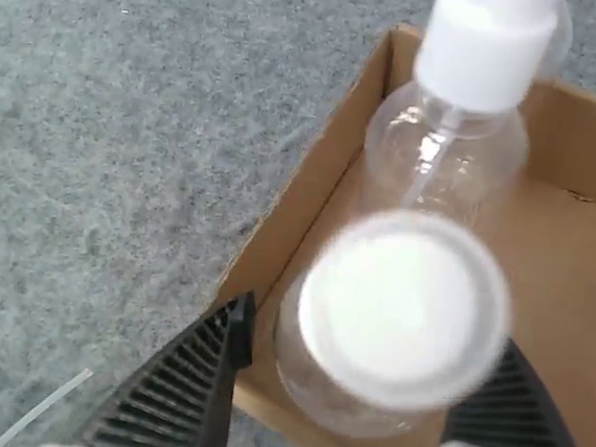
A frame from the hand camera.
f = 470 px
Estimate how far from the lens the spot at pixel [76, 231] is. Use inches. Its depth is about 10.2 inches.
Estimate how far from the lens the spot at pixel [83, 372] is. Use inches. Its depth is about 9.0 inches.
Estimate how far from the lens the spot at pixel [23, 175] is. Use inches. Its depth is about 10.9 inches.
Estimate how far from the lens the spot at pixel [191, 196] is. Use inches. Its depth is about 10.6 inches.
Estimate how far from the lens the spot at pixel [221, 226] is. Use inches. Its depth is about 10.2 inches.
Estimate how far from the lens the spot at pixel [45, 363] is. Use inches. Its depth is about 9.2 inches.
